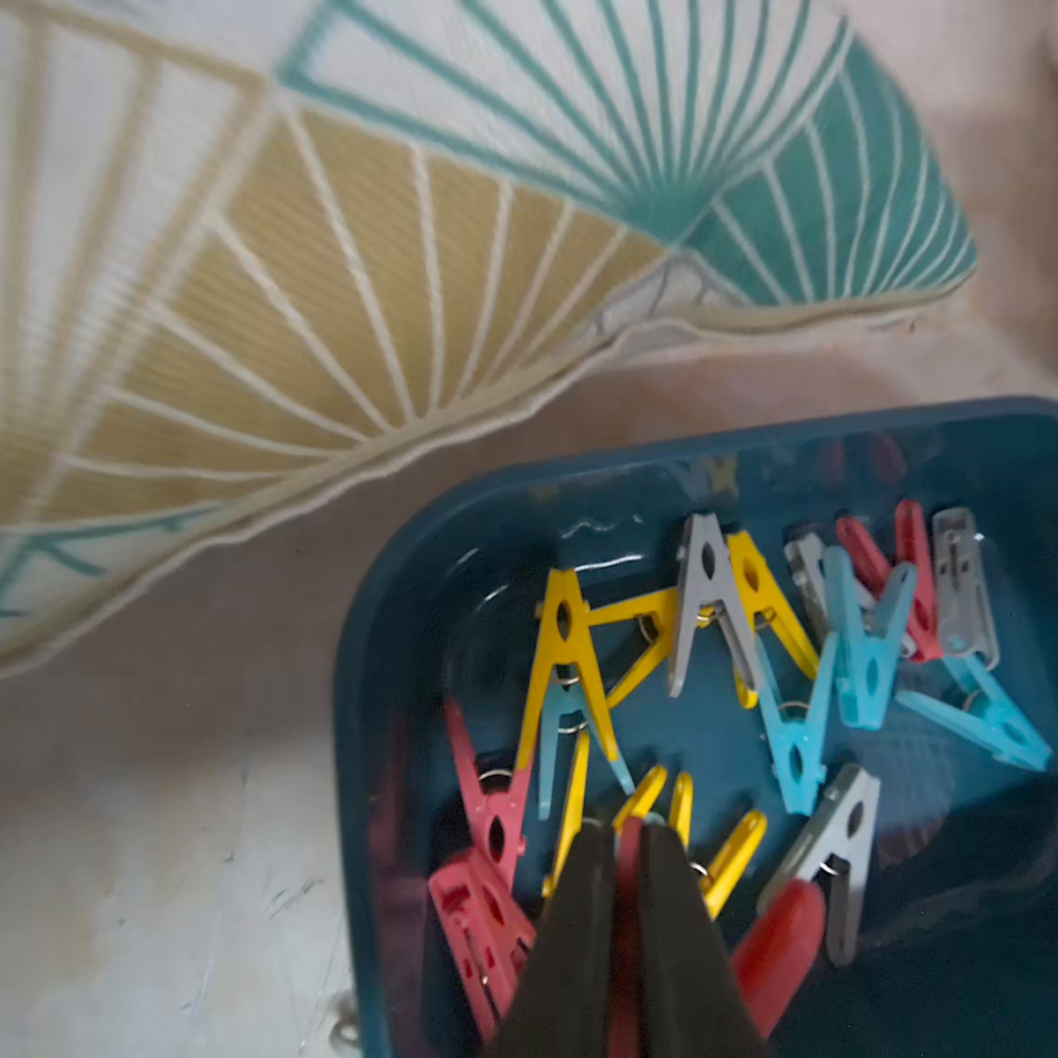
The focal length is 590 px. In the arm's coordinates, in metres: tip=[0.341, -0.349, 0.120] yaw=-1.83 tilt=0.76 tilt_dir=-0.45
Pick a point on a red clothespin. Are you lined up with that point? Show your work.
Red clothespin: pixel (491, 809)
Spot straight below the gripper: (619, 859)
Error right in the image ≈ -0.022 m
Error up in the image ≈ -0.007 m (measured in the arm's xy plane; from this camera angle, the point appears above the landing spot)
Image right, in the arm's axes = (cos(yaw), sin(yaw)) = (cos(-1.83), sin(-1.83)) = (-0.256, -0.967)
Image up, in the arm's axes = (-sin(yaw), cos(yaw)) = (0.967, -0.256)
Move = error right * image right + error up * image up = -0.022 * (-0.256, -0.967) + (-0.007) * (0.967, -0.256) = (-0.001, 0.023) m
New position = tip + move = (0.341, -0.349) + (-0.001, 0.023) = (0.340, -0.326) m
Distance to move = sqrt((-0.001)^2 + 0.023^2) = 0.023 m
Lined up (within 0.02 m)? 0.023 >= 0.02, so no
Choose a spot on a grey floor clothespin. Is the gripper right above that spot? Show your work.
Grey floor clothespin: pixel (832, 846)
Spot straight below the gripper: (619, 859)
Error right in the image ≈ 0.088 m
Error up in the image ≈ -0.020 m (measured in the arm's xy plane; from this camera angle, the point appears above the landing spot)
Image right, in the arm's axes = (cos(yaw), sin(yaw)) = (cos(-1.83), sin(-1.83)) = (-0.256, -0.967)
Image up, in the arm's axes = (-sin(yaw), cos(yaw)) = (0.967, -0.256)
Move = error right * image right + error up * image up = 0.088 * (-0.256, -0.967) + (-0.020) * (0.967, -0.256) = (-0.042, -0.080) m
New position = tip + move = (0.341, -0.349) + (-0.042, -0.080) = (0.299, -0.429) m
Distance to move = sqrt((-0.042)^2 + (-0.080)^2) = 0.090 m
Lined up (within 0.02 m)? 0.090 >= 0.02, so no
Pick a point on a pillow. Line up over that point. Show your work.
Pillow: pixel (191, 255)
Spot straight below the gripper: (619, 859)
Error right in the image ≈ -0.066 m
Error up in the image ≈ 0.083 m
Image right, in the arm's axes = (cos(yaw), sin(yaw)) = (cos(-1.83), sin(-1.83)) = (-0.256, -0.967)
Image up, in the arm's axes = (-sin(yaw), cos(yaw)) = (0.967, -0.256)
Move = error right * image right + error up * image up = -0.066 * (-0.256, -0.967) + 0.083 * (0.967, -0.256) = (0.097, 0.043) m
New position = tip + move = (0.341, -0.349) + (0.097, 0.043) = (0.438, -0.306) m
Distance to move = sqrt(0.097^2 + 0.043^2) = 0.106 m
Lined up already (within 0.02 m)? 0.106 >= 0.02, so no
